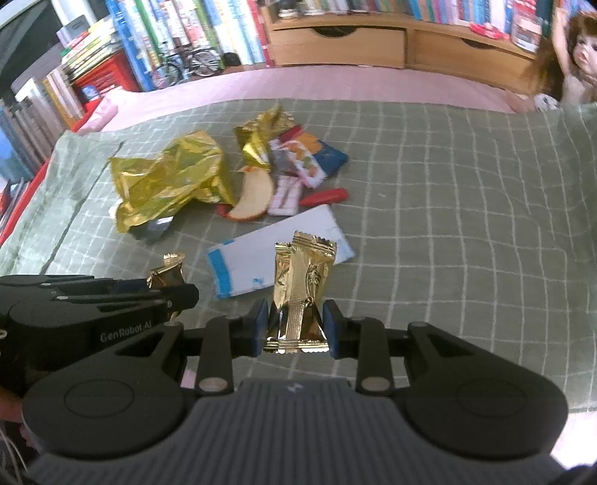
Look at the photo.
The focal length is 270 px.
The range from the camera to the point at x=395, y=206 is 24 cm.
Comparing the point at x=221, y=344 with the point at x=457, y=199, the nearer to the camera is the point at x=221, y=344.
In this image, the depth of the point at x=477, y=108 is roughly 30 cm.
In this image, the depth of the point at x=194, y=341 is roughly 8 cm.
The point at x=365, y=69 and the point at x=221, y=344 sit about 46 cm from each other.
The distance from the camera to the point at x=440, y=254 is 21 cm.
